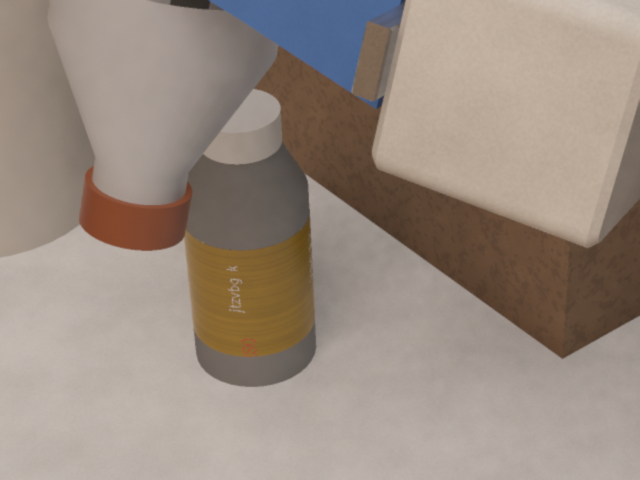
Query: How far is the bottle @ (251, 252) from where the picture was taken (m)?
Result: It's about 0.607 metres away.
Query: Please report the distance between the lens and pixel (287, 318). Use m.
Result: The camera is 0.630 metres from pixel (287, 318).
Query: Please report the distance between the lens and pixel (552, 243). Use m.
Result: Somewhere near 0.627 metres.
